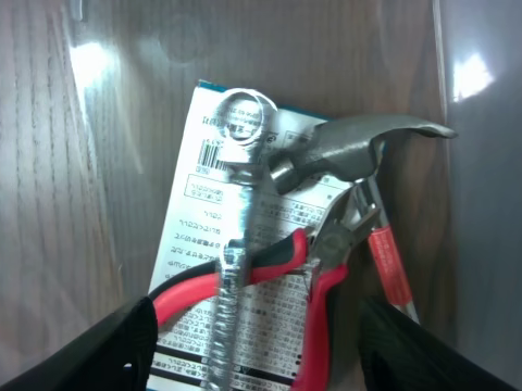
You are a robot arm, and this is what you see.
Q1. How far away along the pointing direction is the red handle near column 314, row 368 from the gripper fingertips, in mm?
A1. 26

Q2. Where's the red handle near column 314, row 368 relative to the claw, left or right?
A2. right

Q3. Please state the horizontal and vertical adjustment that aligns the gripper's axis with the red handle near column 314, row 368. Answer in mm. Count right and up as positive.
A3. [26, -50]

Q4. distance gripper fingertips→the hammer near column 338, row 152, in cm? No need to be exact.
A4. 7

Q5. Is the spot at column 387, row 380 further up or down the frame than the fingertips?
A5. down

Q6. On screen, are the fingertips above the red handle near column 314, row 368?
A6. yes

